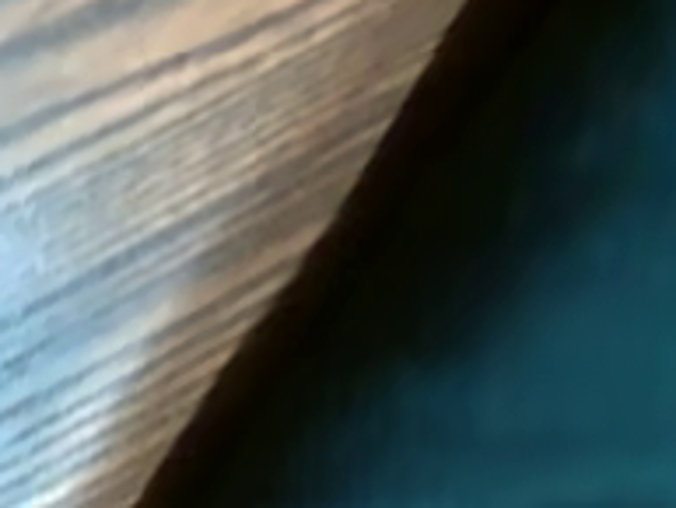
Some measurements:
how far is the surface at (x=288, y=85) from the surface at (x=187, y=61) in real life
Measure in inches.

0.7 inches

What's the depth to the surface at (x=78, y=387), in inches?

6.1 inches

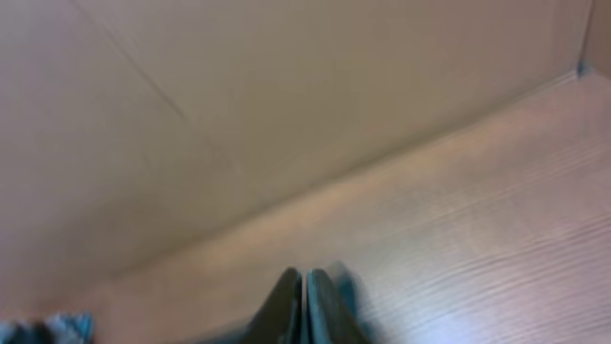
how far is the surface at (x=191, y=164) from the surface at (x=542, y=297) in real life
Measure in inches.

21.9 inches

What's the depth to the surface at (x=542, y=297), in inches?

15.2 inches

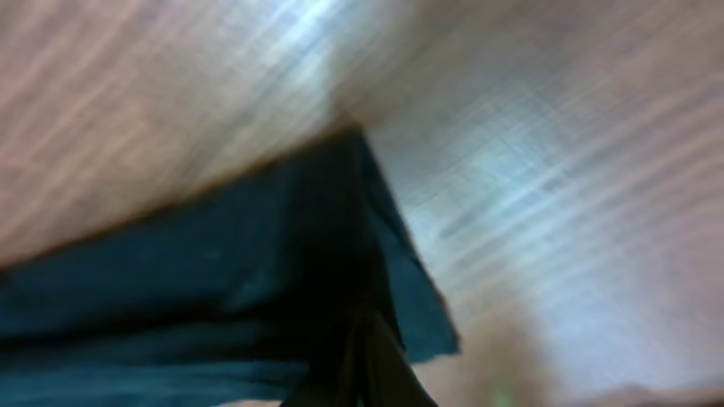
how far is the surface at (x=52, y=257) from the surface at (x=125, y=65) in real life
Measure in inches.

4.7 inches

What's the depth to the surface at (x=92, y=249), in inches?

7.1 inches

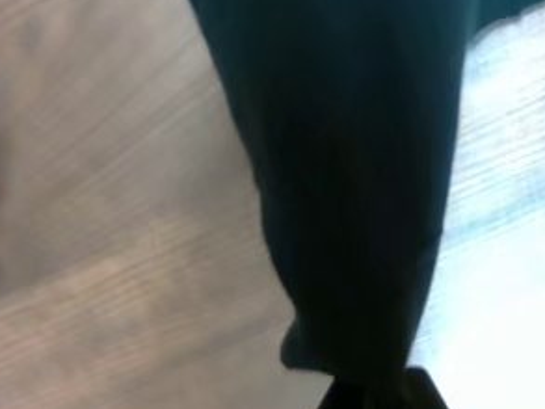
how far is the surface at (x=8, y=166) from the surface at (x=60, y=43) in real life
Measure in inches.

2.9 inches

What's the depth to the surface at (x=240, y=214), in inches?

13.3 inches

